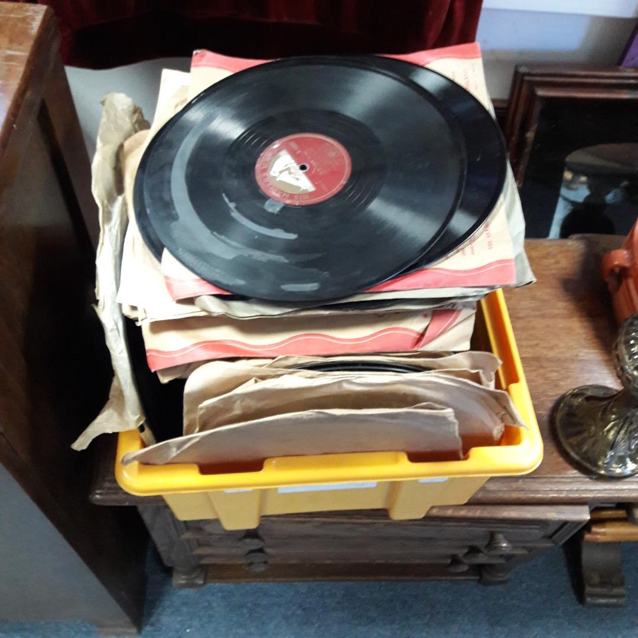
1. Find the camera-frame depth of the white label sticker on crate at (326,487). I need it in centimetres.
Looks like 83.7 cm.
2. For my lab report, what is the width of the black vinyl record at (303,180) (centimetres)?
The black vinyl record at (303,180): about 26.0 cm.
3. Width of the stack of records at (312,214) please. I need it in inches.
About 12.8 in, judging by the image.
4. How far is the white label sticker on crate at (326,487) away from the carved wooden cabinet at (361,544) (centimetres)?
About 24.8 cm apart.
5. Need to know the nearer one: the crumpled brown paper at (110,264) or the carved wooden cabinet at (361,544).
The crumpled brown paper is the nearer one.
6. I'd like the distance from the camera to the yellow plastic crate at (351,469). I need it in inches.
It's roughly 31.0 in from the lens.
